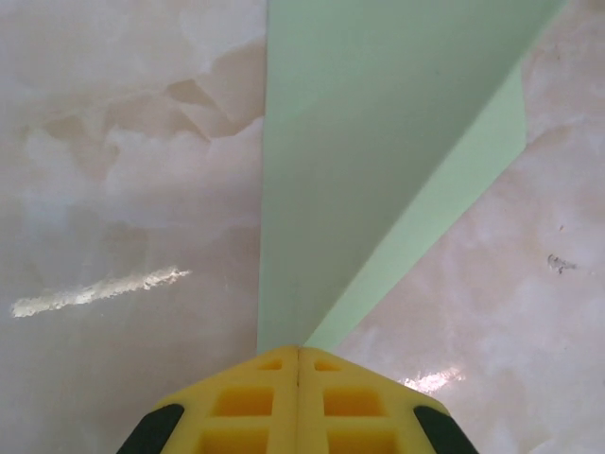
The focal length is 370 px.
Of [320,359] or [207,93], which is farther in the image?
[207,93]

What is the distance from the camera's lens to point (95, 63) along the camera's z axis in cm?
11.0

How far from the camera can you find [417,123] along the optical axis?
0.430ft

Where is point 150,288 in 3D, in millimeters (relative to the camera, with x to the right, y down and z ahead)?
(-43, 17, 110)

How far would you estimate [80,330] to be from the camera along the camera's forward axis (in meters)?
0.11

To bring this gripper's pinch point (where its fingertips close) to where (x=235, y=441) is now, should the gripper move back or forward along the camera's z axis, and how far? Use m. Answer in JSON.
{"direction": "back", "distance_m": 0.034}

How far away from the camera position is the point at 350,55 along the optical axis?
12.7 cm

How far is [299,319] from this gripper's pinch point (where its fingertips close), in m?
0.03

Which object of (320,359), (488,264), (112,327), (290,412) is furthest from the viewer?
(488,264)

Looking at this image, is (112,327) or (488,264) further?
(488,264)

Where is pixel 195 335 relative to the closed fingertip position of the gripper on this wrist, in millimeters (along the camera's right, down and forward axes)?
(-31, -3, 18)

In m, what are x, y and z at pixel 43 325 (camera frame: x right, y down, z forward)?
(-0.072, 0.027, 0.104)

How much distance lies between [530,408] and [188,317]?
0.400ft

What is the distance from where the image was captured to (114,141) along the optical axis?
0.11 metres

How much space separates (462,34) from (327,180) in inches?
3.03

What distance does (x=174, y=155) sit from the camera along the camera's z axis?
0.370ft

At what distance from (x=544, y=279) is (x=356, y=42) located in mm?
108

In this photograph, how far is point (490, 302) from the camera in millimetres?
129

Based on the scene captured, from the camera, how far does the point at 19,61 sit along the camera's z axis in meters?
0.11

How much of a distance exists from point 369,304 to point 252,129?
0.222ft

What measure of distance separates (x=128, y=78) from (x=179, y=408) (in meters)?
0.10

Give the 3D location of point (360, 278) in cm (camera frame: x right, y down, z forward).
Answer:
(2.1, 1.6, 12.3)

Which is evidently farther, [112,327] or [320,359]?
[112,327]

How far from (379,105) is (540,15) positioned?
75 mm

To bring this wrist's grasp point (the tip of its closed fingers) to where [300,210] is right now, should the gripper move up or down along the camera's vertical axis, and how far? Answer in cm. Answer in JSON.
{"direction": "up", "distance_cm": 4.1}

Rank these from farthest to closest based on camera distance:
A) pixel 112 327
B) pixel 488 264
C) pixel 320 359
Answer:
1. pixel 488 264
2. pixel 112 327
3. pixel 320 359

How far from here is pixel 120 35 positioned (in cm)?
11.1
